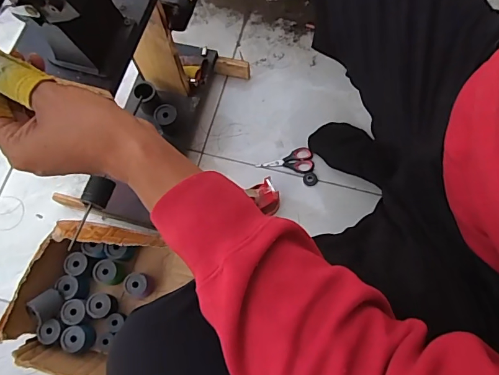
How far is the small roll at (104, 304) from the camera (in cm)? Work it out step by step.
Edge pixels: (85, 305), (118, 305)
True size across the line of sight ≈ 6.1 cm
Size in pixels = 118 - 85 = 33 px
Focal length ≈ 410 px
Distance from the camera = focal length · true size / size in pixels = 410 · 6.1 / 33 = 75.8 cm
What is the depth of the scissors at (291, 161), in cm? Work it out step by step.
Edge pixels: (256, 166), (313, 166)
True size across the line of sight ≈ 12.2 cm
Size in pixels = 313 - 256 = 57 px
Distance from the camera = focal length · true size / size in pixels = 410 · 12.2 / 57 = 87.8 cm
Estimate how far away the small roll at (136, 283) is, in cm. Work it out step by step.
Edge pixels: (123, 285), (153, 285)
True size across the line of sight ≈ 5.7 cm
Size in pixels = 153 - 123 = 30 px
Distance from the camera = focal length · true size / size in pixels = 410 · 5.7 / 30 = 77.9 cm
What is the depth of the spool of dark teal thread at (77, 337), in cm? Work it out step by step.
Edge pixels: (60, 338), (95, 338)
True size across the line of sight ≈ 6.5 cm
Size in pixels = 95 - 60 = 35 px
Distance from the camera = focal length · true size / size in pixels = 410 · 6.5 / 35 = 76.1 cm
